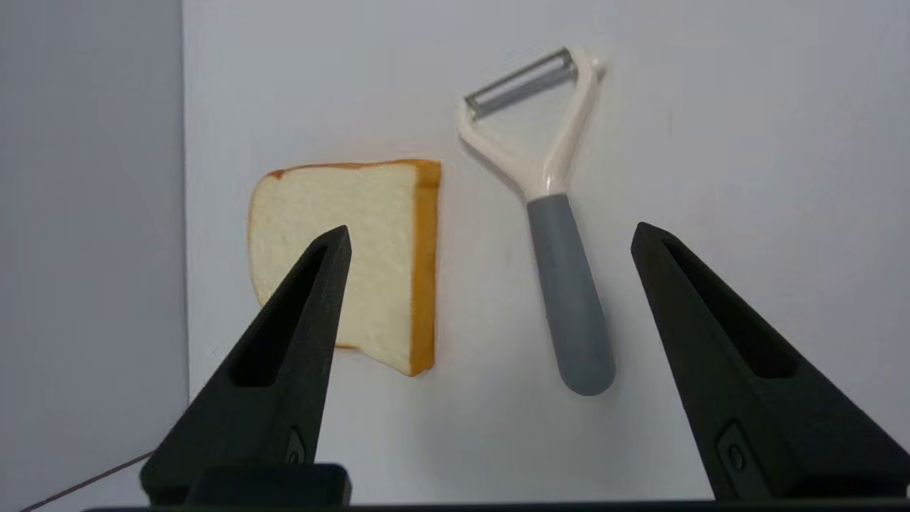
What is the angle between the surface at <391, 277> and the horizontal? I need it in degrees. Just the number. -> 1
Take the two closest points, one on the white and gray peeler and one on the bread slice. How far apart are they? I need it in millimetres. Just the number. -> 16
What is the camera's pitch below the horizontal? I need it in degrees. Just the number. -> 57
